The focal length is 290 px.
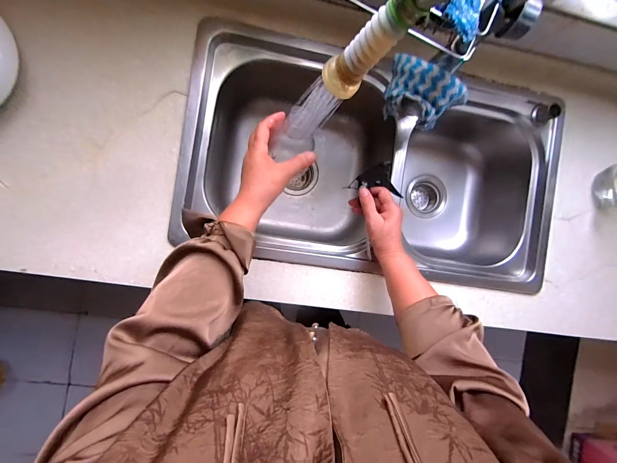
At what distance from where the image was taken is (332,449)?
19.2 centimetres

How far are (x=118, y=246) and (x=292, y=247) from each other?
0.30 meters

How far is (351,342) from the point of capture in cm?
30.8

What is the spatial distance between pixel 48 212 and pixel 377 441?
0.58 m

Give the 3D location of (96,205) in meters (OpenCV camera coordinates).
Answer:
(-0.359, -0.045, 0.488)

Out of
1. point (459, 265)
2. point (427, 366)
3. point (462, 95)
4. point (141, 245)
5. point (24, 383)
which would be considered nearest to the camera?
point (427, 366)

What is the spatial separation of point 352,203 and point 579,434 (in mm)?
1910

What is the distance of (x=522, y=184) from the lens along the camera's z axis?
0.62 metres

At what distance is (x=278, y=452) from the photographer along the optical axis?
0.626 feet

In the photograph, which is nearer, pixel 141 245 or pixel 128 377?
pixel 128 377

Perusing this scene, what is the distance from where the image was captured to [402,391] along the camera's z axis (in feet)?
0.81

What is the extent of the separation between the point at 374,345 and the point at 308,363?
81mm

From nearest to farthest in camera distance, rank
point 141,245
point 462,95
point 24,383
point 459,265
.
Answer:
1. point 462,95
2. point 141,245
3. point 459,265
4. point 24,383

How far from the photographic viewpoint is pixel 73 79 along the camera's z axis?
1.548ft

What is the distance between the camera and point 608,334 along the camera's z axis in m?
0.61

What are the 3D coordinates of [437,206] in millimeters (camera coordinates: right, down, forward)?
(340, -65, 760)

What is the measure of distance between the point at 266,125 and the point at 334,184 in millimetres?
328

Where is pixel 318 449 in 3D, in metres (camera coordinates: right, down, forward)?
(0.007, 0.150, 0.198)

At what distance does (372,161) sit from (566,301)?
1.640ft

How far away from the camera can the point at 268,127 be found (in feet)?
1.35

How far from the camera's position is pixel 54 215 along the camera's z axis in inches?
18.73

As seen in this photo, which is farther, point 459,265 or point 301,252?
point 459,265

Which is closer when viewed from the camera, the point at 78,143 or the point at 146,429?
the point at 146,429
